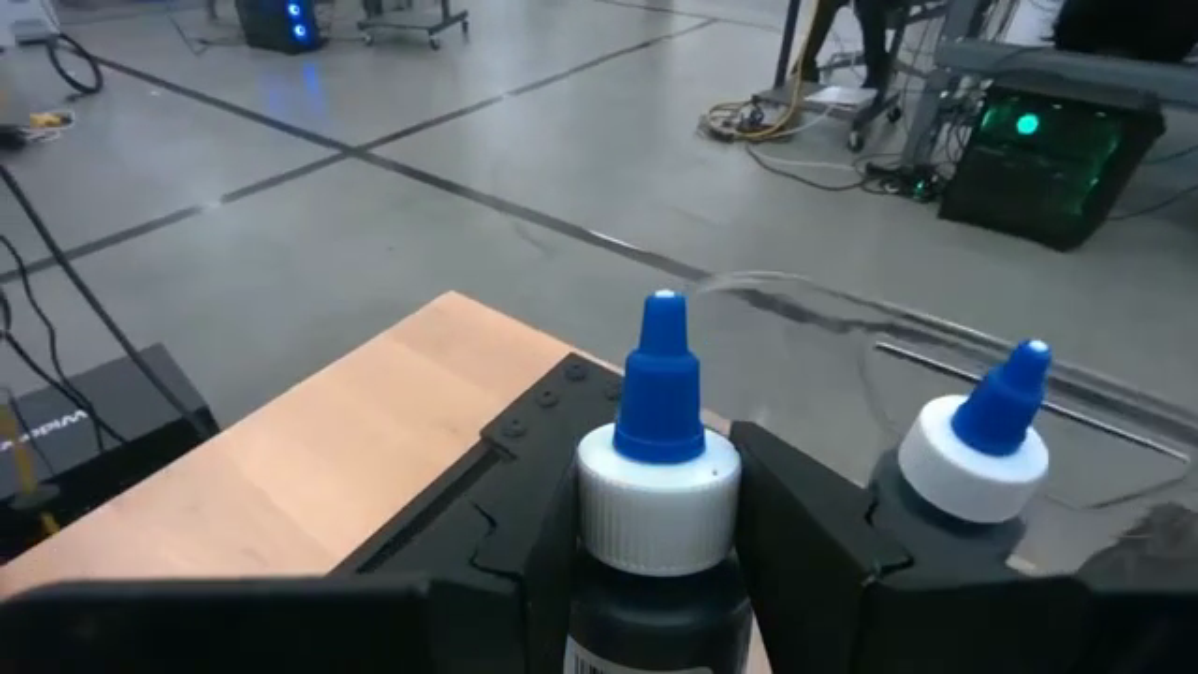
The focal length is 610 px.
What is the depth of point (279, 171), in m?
2.497
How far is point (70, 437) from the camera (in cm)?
102.0
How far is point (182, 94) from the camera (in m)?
3.215
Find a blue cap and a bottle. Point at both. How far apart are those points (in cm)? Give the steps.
Blue cap: pixel (659, 427), depth ≈ 8.9 cm
Bottle: pixel (659, 605), depth ≈ 8.8 cm
Offset in the image plane ≈ 2.6 cm
Depth offset = 8.9 - 8.8 = 0.1 cm
Straight-line distance = √(offset in the image plane² + depth offset²) = √(2.6² + 0.1²) = 2.6 cm
